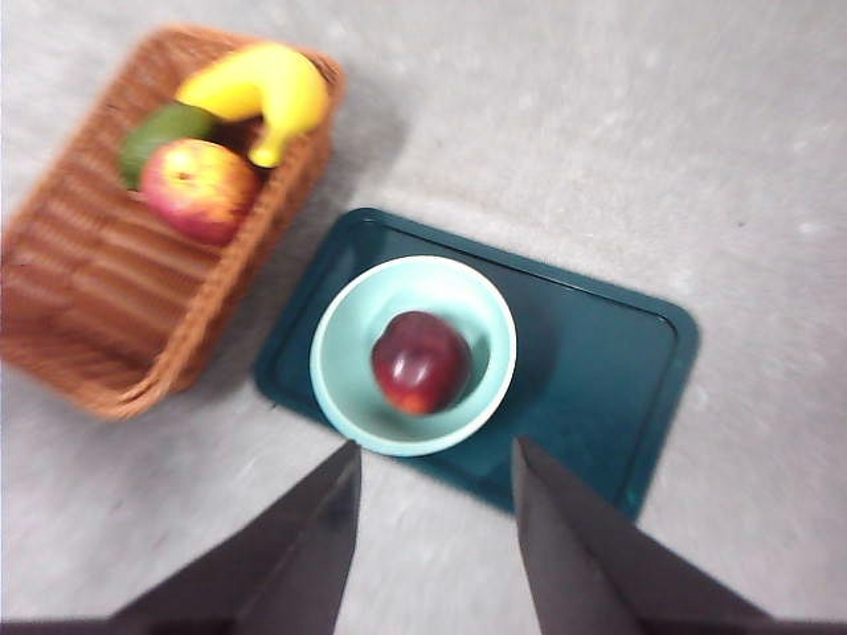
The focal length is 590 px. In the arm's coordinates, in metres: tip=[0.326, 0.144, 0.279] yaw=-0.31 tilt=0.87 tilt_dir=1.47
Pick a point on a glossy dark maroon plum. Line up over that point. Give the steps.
Glossy dark maroon plum: at (421, 361)
Going straight down, the gripper lands at: (537, 567)
Gap right in the image ≈ -0.052 m
Gap up in the image ≈ 0.102 m
Image right, in the arm's axes = (cos(yaw), sin(yaw)) = (cos(-0.31), sin(-0.31)) = (0.952, -0.305)
Image up, in the arm's axes = (-sin(yaw), cos(yaw)) = (0.305, 0.952)
Move = gap right × image right + gap up × image up = -0.052 × (0.952, -0.305) + 0.102 × (0.305, 0.952) = (-0.018, 0.113) m
New position = tip + move = (0.326, 0.144) + (-0.018, 0.113) = (0.308, 0.257) m
Length of the move = √((-0.018)² + 0.113²) = 0.114 m
Lined up before the move (within 0.02 m)? 0.114 ≥ 0.02, so no
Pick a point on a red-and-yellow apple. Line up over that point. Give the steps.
Red-and-yellow apple: at (200, 189)
Going straight down, the gripper lands at: (537, 567)
Gap right in the image ≈ -0.199 m
Gap up in the image ≈ 0.228 m
Image right, in the arm's axes = (cos(yaw), sin(yaw)) = (cos(-0.31), sin(-0.31)) = (0.952, -0.305)
Image up, in the arm's axes = (-sin(yaw), cos(yaw)) = (0.305, 0.952)
Move = gap right × image right + gap up × image up = -0.199 × (0.952, -0.305) + 0.228 × (0.305, 0.952) = (-0.120, 0.278) m
New position = tip + move = (0.326, 0.144) + (-0.120, 0.278) = (0.206, 0.422) m
Length of the move = √((-0.120)² + 0.278²) = 0.303 m
Lined up before the move (within 0.02 m)? 0.303 ≥ 0.02, so no
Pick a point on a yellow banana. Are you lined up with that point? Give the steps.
Yellow banana: at (258, 89)
Going straight down, the gripper lands at: (537, 567)
Gap right in the image ≈ -0.164 m
Gap up in the image ≈ 0.306 m
Image right, in the arm's axes = (cos(yaw), sin(yaw)) = (cos(-0.31), sin(-0.31)) = (0.952, -0.305)
Image up, in the arm's axes = (-sin(yaw), cos(yaw)) = (0.305, 0.952)
Move = gap right × image right + gap up × image up = -0.164 × (0.952, -0.305) + 0.306 × (0.305, 0.952) = (-0.063, 0.341) m
New position = tip + move = (0.326, 0.144) + (-0.063, 0.341) = (0.263, 0.485) m
Length of the move = √((-0.063)² + 0.341²) = 0.347 m
Lined up (within 0.02 m)? 0.347 ≥ 0.02, so no
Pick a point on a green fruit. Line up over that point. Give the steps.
Green fruit: at (160, 132)
Going straight down, the gripper lands at: (537, 567)
Gap right in the image ≈ -0.240 m
Gap up in the image ≈ 0.283 m
Image right, in the arm's axes = (cos(yaw), sin(yaw)) = (cos(-0.31), sin(-0.31)) = (0.952, -0.305)
Image up, in the arm's axes = (-sin(yaw), cos(yaw)) = (0.305, 0.952)
Move = gap right × image right + gap up × image up = -0.240 × (0.952, -0.305) + 0.283 × (0.305, 0.952) = (-0.142, 0.343) m
New position = tip + move = (0.326, 0.144) + (-0.142, 0.343) = (0.184, 0.487) m
Length of the move = √((-0.142)² + 0.343²) = 0.371 m
Lined up before the move (within 0.02 m)? 0.371 ≥ 0.02, so no
